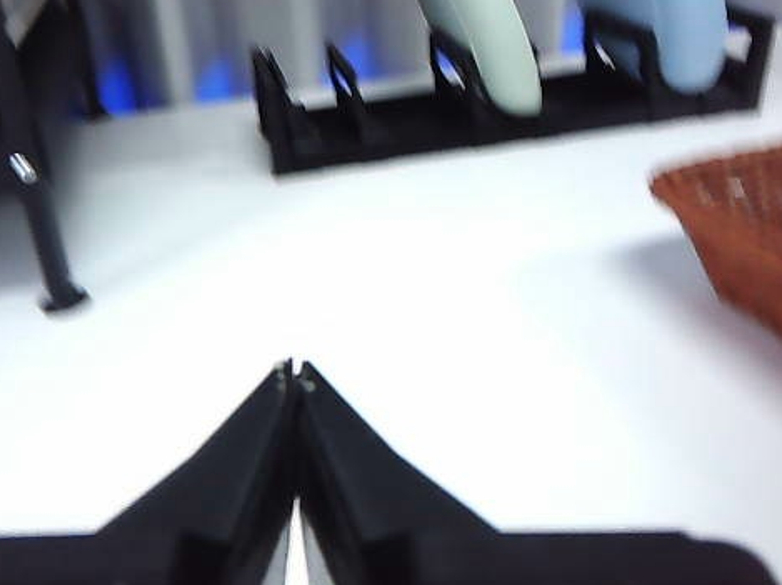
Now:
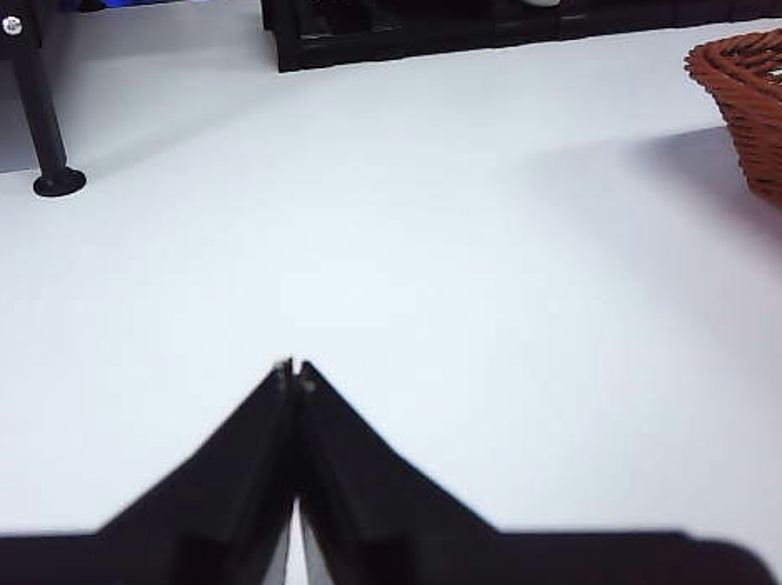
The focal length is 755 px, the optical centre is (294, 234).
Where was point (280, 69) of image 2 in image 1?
[276, 175]
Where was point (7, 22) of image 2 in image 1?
[20, 168]
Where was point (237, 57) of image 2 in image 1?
[235, 163]
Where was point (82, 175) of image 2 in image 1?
[85, 291]
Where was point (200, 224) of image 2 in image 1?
[198, 340]
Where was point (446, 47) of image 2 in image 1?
[431, 152]
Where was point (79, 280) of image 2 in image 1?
[82, 402]
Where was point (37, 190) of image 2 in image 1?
[42, 307]
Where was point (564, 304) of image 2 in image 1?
[543, 420]
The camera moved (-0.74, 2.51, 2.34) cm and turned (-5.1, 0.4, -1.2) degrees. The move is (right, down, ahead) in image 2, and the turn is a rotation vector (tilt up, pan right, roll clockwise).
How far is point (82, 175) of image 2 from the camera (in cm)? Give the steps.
In image 1: (85, 291)
Lens distortion: small
Corrected for the turn = (85, 291) rotated by (5.1, -0.4, 1.2) degrees = (79, 219)
Parallax in y = 219 - 175 = 44 px
Pixels from centre = 219 - 234 = -15 px
Depth = (focal length × move down - pixels from centre × move ahead) / parallax = (755 × 2.51 - (-15) × 2.34) / 44 = (1895.05 - (-35.1)) / 44 = 1930.15 / 44 = 43.9 cm
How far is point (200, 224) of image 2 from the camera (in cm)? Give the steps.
In image 1: (198, 340)
Lens distortion: small
Corrected for the turn = (198, 340) rotated by (5.1, -0.4, 1.2) degrees = (192, 270)
Parallax in y = 270 - 224 = 46 px
Pixels from centre = 270 - 234 = 36 px
Depth = (focal length × move down - pixels from centre × move ahead) / parallax = (755 × 2.51 - 36 × 2.34) / 46 = (1895.05 - 84.24) / 46 = 1810.81 / 46 = 39.4 cm
